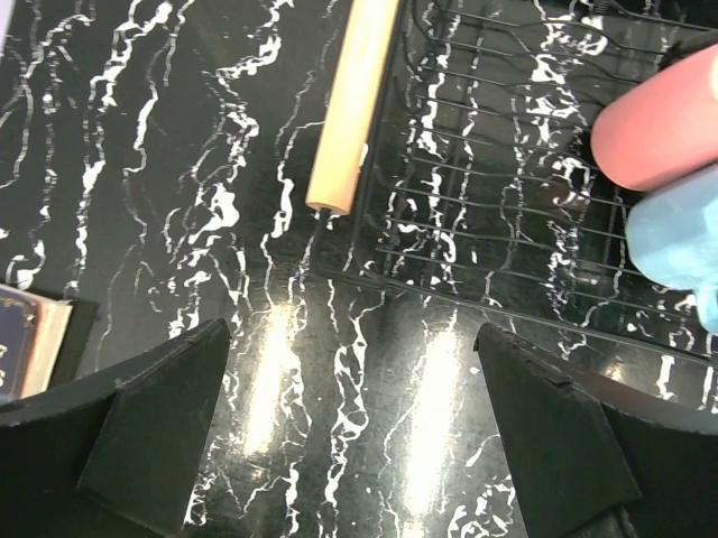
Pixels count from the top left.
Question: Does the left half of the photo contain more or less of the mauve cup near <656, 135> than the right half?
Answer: Less.

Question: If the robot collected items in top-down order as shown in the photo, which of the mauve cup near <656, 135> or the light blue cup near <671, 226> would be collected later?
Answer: The light blue cup.

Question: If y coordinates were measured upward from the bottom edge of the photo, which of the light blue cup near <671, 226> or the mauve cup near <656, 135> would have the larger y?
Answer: The mauve cup.

